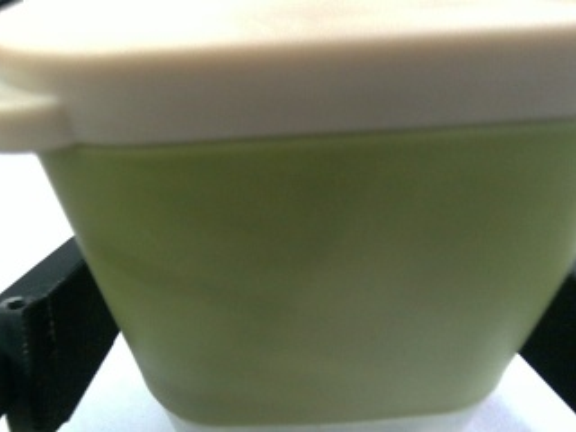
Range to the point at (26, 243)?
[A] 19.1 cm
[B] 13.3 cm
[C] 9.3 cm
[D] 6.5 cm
[A] 19.1 cm

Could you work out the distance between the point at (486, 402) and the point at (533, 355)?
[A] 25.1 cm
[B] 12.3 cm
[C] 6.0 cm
[C] 6.0 cm

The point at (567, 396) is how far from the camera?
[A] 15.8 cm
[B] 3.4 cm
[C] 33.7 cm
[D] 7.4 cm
[D] 7.4 cm

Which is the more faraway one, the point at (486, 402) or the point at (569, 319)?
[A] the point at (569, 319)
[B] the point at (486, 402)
[B] the point at (486, 402)

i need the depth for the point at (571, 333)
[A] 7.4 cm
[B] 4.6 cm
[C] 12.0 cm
[A] 7.4 cm

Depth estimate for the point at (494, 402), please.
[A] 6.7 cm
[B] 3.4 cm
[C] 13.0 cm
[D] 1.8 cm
[C] 13.0 cm

